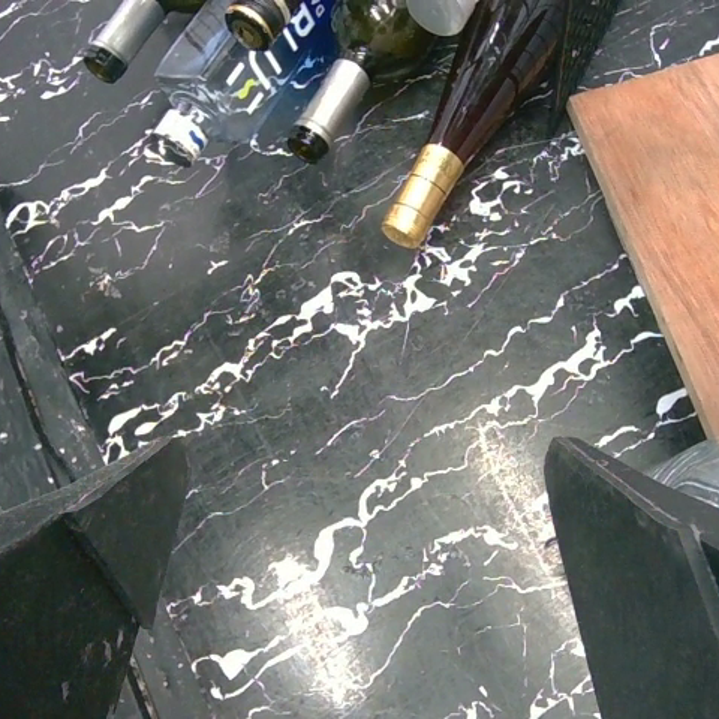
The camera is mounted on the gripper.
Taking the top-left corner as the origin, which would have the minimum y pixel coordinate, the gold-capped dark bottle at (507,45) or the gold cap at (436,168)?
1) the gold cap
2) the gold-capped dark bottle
2) the gold-capped dark bottle

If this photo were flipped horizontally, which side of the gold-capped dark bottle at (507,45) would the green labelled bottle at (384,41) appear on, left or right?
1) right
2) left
1) right

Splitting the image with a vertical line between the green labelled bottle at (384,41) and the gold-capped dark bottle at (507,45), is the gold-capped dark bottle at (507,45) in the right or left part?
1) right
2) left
1) right

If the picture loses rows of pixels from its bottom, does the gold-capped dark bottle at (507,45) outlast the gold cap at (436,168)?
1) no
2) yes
2) yes

